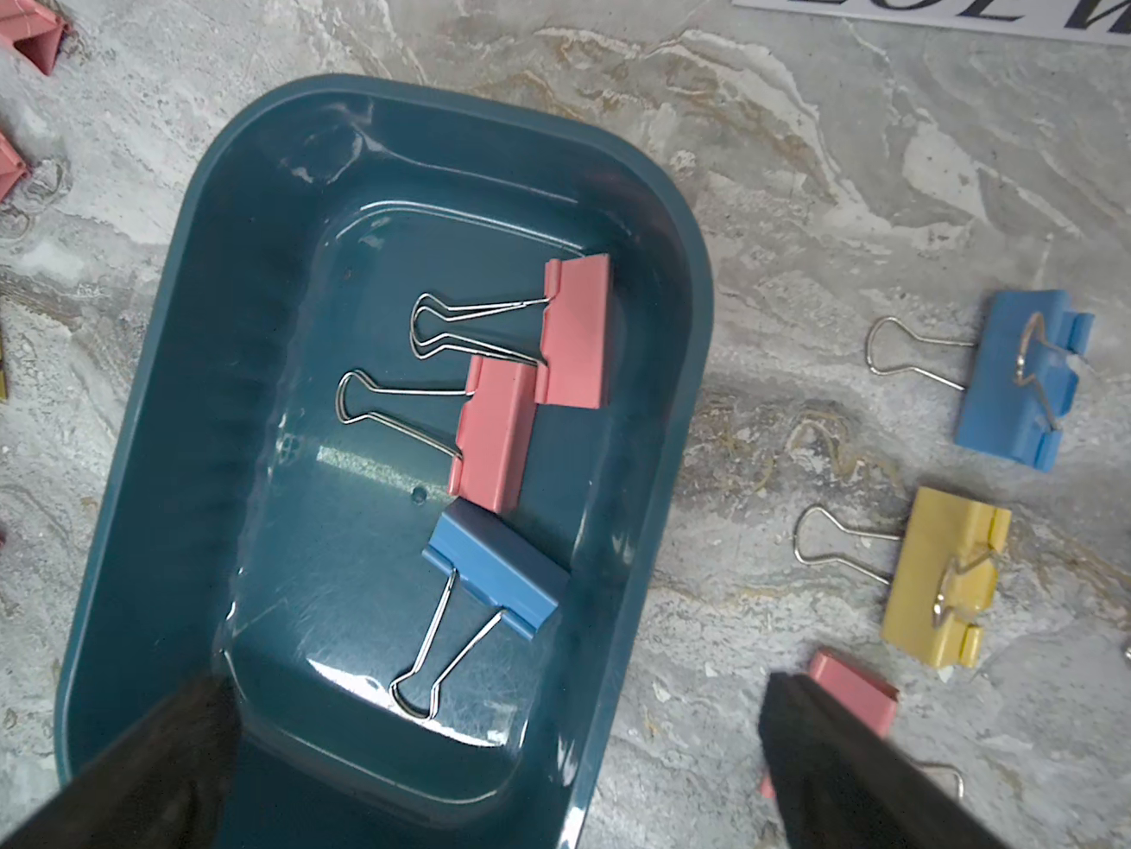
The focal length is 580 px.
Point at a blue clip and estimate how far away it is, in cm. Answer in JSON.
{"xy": [492, 573], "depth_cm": 20.9}
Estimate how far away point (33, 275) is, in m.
0.27
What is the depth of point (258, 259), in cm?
20.5
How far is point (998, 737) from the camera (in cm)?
19.6
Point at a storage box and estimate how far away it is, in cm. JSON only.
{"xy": [130, 493], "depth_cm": 18.7}
